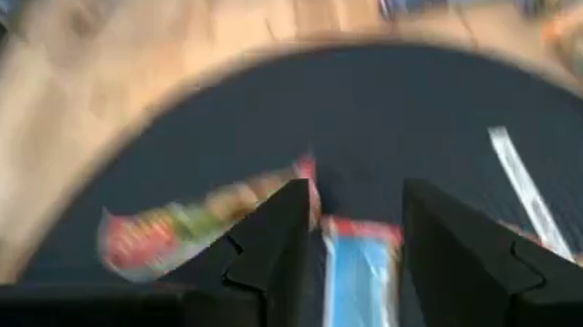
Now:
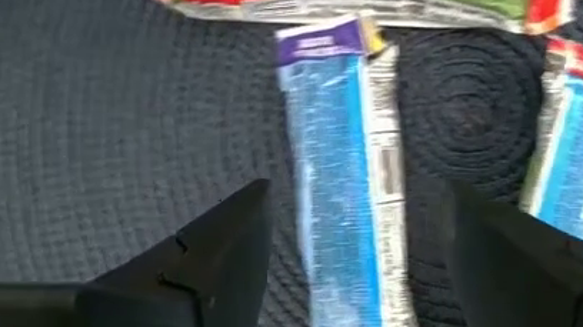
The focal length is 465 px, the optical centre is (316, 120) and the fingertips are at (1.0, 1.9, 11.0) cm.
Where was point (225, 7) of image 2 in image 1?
[150, 263]
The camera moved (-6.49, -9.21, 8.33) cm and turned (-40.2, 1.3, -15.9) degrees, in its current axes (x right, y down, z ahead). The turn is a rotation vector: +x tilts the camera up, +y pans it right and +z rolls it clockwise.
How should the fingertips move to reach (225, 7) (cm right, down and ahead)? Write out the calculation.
In image 1: (150, 263)
Lens distortion: small
Without the rotation = (150, 263) rotated by (40.2, -1.3, 15.9) degrees = (138, -134)
Shift in y = -134 - 7 = -141 px
Pixels from centre = -134 - 120 = -254 px
Depth = (focal length * move down - pixels from centre * move ahead) / shift = (465 * (-9.21) - (-254) * 8.33) / (-141) = (-4282.65 - (-2115.82)) / (-141) = -2166.83 / (-141) = 15.4 cm
Right of the camera = (x - centre x) * depth / focal length = (225 - 316) * 15.4 / 465 = -3.0 cm
Down from the camera = (y - centre y) * depth / focal length = (7 - 120) * 15.4 / 465 = -3.7 cm
Offset = (right, down, depth) - fingertips = (-3.0, -3.7, 15.4) - (1.0, 1.9, 11.0) = (-4.0, -5.6, 4.4) cm
Would the fingertips close on that exact spot? no
